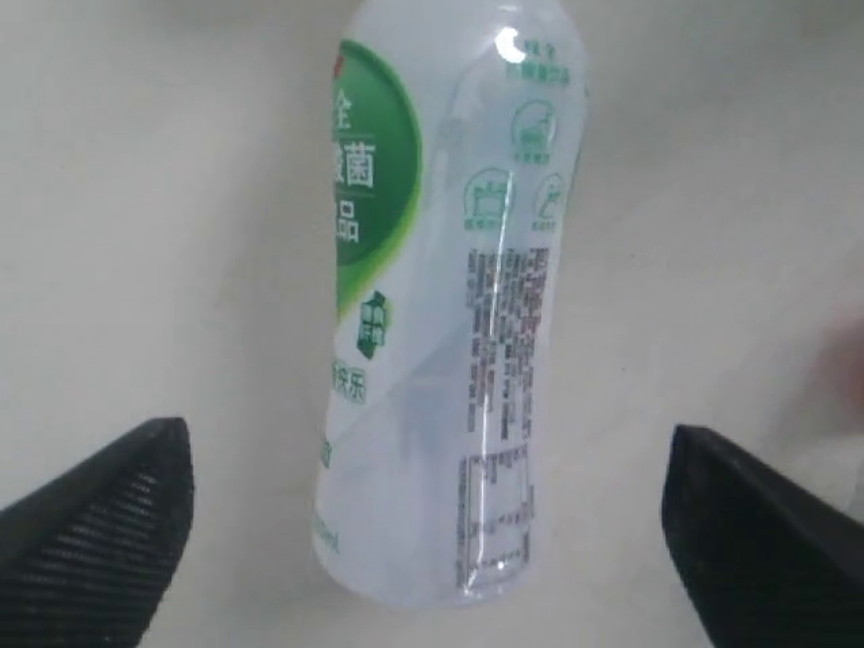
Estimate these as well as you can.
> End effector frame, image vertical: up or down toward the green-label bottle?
up
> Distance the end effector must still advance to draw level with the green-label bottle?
3.6cm
